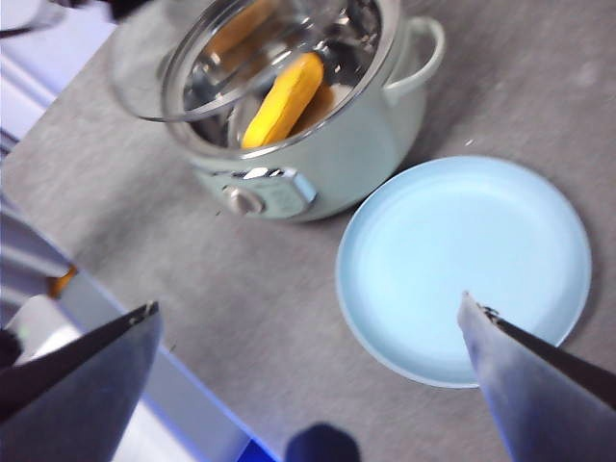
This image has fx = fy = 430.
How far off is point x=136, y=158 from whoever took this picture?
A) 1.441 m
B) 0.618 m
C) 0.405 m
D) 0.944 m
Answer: B
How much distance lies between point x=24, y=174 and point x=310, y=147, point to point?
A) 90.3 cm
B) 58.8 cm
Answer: B
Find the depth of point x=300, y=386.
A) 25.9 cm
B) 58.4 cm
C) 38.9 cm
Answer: C
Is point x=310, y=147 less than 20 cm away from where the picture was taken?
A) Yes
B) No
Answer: B
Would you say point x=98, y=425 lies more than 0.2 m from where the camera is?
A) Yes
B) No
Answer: B
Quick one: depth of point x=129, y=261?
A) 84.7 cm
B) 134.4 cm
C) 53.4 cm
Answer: C
